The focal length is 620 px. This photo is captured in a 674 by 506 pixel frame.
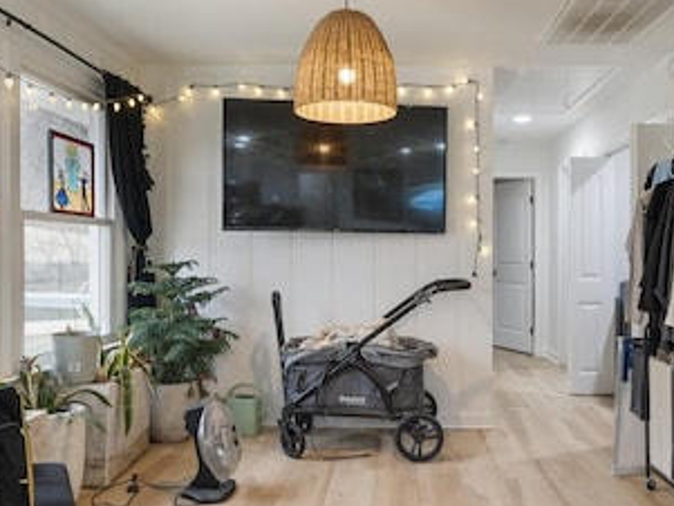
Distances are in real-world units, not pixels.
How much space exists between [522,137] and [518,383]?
3087mm

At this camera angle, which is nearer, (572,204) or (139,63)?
(139,63)

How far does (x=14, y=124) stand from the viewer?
10.6 ft

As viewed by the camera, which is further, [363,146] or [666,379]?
[363,146]

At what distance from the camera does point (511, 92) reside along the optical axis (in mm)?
5464

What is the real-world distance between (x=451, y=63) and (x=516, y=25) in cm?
78

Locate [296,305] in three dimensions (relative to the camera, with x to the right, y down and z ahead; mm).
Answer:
(-273, 378, 4476)

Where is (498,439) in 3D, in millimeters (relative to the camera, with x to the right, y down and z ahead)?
(1098, 1262, 4117)

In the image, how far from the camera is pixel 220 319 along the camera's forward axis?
4382 millimetres

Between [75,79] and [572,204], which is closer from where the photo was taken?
[75,79]

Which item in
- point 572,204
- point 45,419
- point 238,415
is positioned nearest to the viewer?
point 45,419

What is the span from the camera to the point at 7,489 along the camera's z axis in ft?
5.90

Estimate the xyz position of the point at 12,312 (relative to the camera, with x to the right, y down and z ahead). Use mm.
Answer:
(-1600, 297, 3208)

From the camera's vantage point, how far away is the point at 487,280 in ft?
14.4

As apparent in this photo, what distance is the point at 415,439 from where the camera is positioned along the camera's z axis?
3738 millimetres

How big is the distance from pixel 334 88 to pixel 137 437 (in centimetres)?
251

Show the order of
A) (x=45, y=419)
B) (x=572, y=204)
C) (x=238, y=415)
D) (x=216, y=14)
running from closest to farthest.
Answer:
(x=45, y=419)
(x=216, y=14)
(x=238, y=415)
(x=572, y=204)

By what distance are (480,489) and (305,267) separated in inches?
76.4

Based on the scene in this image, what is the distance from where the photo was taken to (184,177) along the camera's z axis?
4.59 meters

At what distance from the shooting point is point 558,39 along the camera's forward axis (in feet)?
12.4

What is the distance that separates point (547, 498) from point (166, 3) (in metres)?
3.32

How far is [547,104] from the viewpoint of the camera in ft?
19.3

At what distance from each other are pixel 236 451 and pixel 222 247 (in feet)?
5.58
